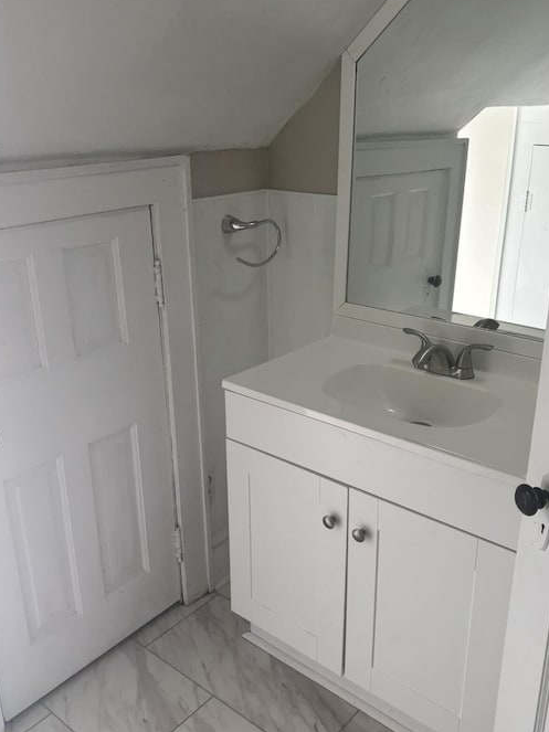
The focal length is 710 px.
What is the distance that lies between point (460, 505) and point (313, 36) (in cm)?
110

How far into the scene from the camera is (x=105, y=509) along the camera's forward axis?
6.11ft

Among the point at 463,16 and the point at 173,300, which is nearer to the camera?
the point at 463,16

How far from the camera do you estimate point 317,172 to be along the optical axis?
77.1 inches

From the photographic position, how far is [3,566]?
64.1 inches

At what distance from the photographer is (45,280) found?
5.19ft

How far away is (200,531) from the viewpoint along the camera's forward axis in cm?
213

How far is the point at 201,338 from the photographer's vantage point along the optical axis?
2.02 meters

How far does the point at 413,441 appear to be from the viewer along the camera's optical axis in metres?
1.39

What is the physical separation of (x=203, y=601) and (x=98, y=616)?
1.24 ft

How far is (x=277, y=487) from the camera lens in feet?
5.54

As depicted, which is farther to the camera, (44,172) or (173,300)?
(173,300)

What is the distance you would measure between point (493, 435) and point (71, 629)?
3.89ft

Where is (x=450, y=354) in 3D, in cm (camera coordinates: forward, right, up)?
(171, 42, 3)

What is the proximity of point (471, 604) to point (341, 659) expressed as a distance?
0.44m

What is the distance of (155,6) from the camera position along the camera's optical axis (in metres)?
1.28

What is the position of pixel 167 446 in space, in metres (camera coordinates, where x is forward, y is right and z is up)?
(1.99, -0.30, -0.23)

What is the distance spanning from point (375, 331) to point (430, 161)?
451 mm

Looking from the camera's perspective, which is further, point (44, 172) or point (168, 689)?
point (168, 689)

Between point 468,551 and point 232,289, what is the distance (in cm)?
104

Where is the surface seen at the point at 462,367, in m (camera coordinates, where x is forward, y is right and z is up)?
(1.68, 0.45, 0.00)
